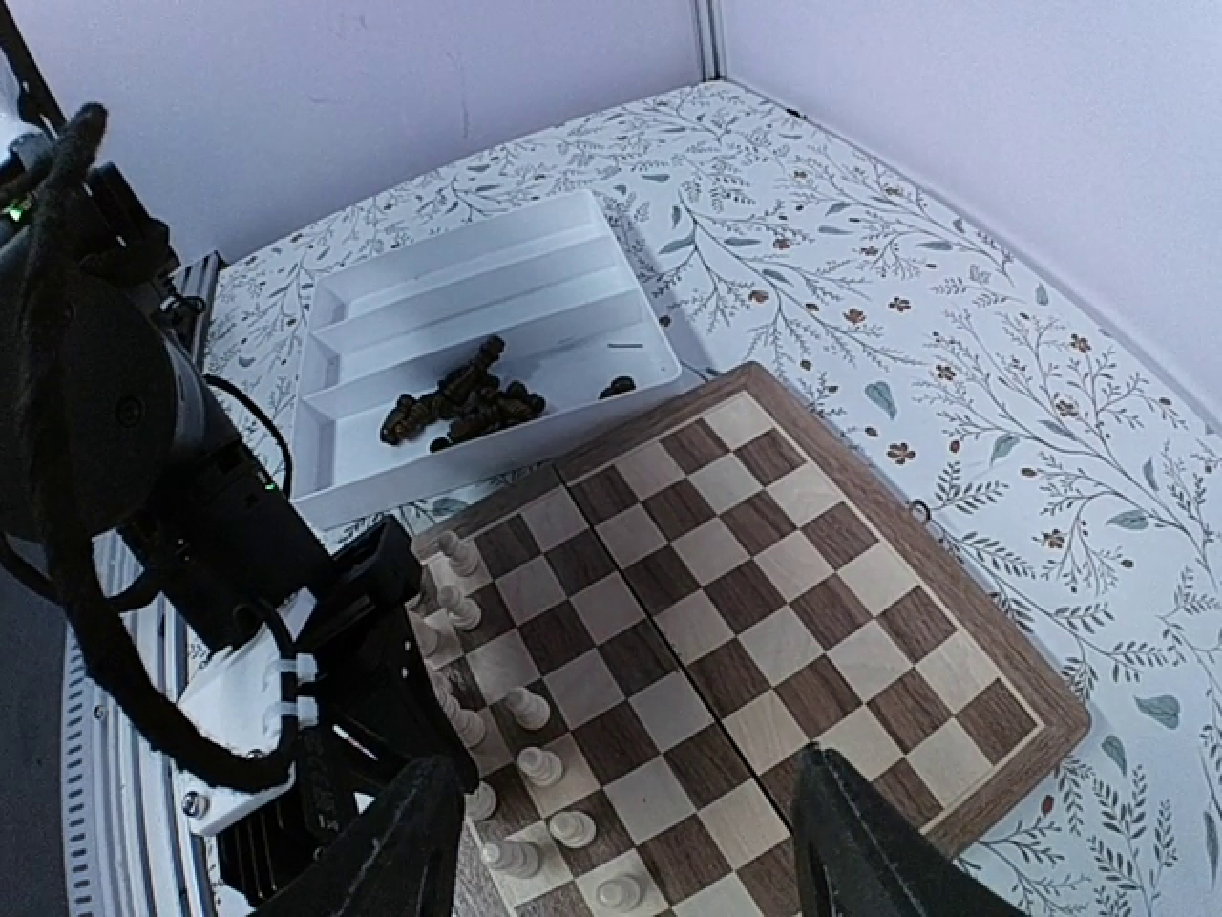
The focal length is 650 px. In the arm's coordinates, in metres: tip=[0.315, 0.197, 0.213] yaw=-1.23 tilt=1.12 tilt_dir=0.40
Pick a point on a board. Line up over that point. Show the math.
Board: pixel (718, 600)
Going straight down, the gripper lands at: (686, 854)
Error right in the picture ≈ 0.023 m
Error up in the picture ≈ 0.118 m
Picture right, in the arm's axes = (cos(yaw), sin(yaw)) = (cos(-1.23), sin(-1.23)) = (0.334, -0.942)
Picture up, in the arm's axes = (-sin(yaw), cos(yaw)) = (0.942, 0.334)
Move = error right × picture right + error up × picture up = 0.023 × (0.334, -0.942) + 0.118 × (0.942, 0.334) = (0.119, 0.018) m
Goal = tip + move = (0.315, 0.197) + (0.119, 0.018) = (0.434, 0.215) m
Length of the move = √(0.119² + 0.018²) = 0.120 m
Lined up to begin with (within 0.02 m)? 0.120 ≥ 0.02, so no
